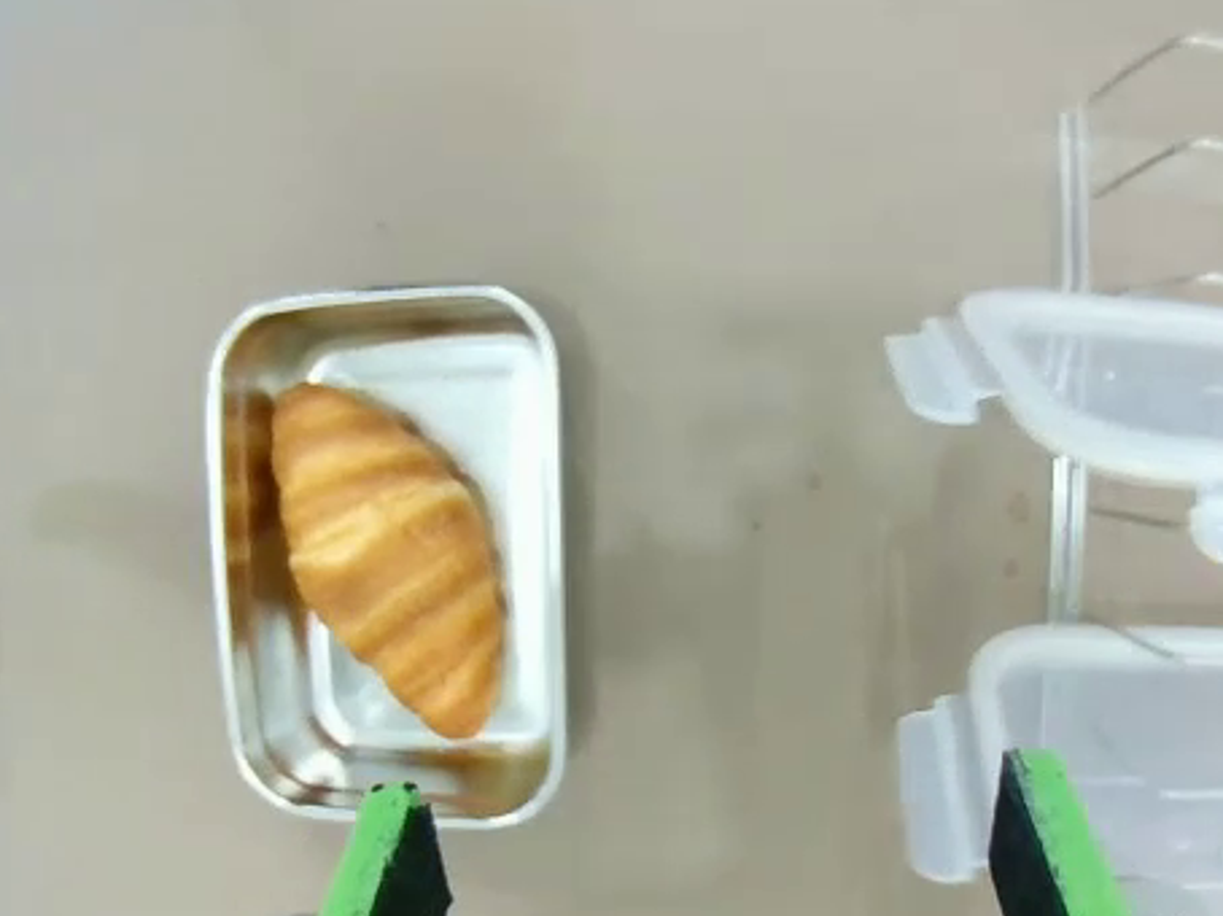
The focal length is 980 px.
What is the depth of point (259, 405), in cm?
33.8
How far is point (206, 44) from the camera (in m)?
0.350
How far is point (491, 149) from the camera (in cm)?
35.1
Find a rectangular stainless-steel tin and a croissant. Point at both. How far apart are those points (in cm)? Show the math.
Rectangular stainless-steel tin: at (459, 356), depth ≈ 36.3 cm
Croissant: at (391, 559), depth ≈ 33.2 cm
Gap across the image ≈ 7.9 cm
Depth gap = 36.3 − 33.2 = 3.1 cm
Distance = √(gap across the image² + depth gap²) = √(7.9² + 3.1²) = 8.5 cm
